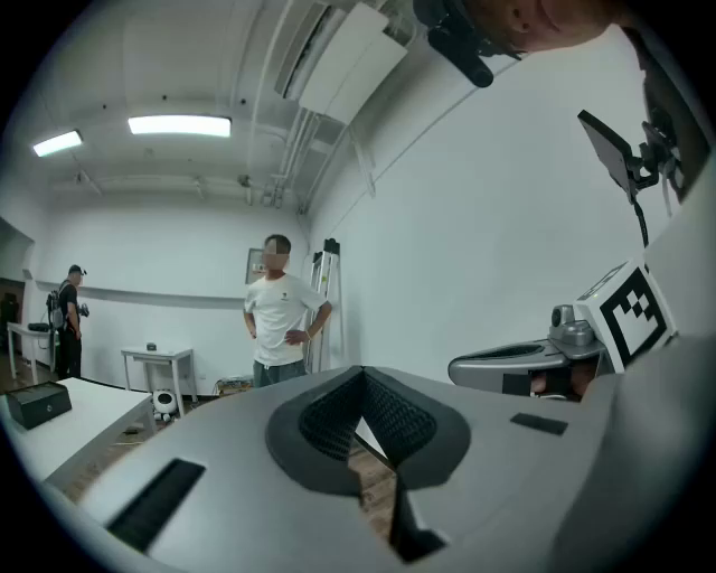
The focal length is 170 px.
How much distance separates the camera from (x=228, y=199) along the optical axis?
7.093ft

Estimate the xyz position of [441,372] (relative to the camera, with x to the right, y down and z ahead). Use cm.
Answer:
(38.3, 42.1, 71.4)

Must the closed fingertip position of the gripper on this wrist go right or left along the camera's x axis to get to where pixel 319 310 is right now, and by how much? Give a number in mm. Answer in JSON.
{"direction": "left", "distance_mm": 299}

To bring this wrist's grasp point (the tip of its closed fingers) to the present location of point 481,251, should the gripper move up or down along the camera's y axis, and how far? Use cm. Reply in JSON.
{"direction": "up", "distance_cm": 18.8}

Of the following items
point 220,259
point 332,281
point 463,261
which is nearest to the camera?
point 463,261

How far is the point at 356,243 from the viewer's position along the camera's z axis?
1435 mm

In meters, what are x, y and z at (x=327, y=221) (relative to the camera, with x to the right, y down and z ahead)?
(-0.440, -0.823, 2.100)

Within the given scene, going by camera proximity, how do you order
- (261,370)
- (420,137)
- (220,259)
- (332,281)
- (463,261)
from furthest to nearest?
(220,259) → (332,281) → (261,370) → (420,137) → (463,261)

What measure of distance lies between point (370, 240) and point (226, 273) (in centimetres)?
215.7

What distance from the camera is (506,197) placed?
497 mm

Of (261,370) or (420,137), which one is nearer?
(420,137)

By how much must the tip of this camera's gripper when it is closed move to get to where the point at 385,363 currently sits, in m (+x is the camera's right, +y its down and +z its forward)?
(0.151, 0.465, 0.939)

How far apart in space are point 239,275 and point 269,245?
1.626 metres

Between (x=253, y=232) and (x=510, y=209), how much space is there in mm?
2974

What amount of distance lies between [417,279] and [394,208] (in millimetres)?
506

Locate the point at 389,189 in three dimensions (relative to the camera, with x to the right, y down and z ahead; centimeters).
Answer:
(20.0, -66.2, 108.5)

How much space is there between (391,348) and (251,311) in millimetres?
1046

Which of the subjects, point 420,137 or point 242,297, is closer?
point 420,137

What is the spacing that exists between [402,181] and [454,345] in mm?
998

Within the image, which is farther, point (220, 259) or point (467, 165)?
point (220, 259)

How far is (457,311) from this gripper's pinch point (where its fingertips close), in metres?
0.708

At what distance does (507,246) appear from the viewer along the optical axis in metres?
0.509

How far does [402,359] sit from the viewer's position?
0.933 m

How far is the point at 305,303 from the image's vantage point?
111.9 centimetres

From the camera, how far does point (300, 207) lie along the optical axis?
2.675m

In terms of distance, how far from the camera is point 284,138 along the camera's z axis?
5.133 feet

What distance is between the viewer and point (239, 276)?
2150 mm
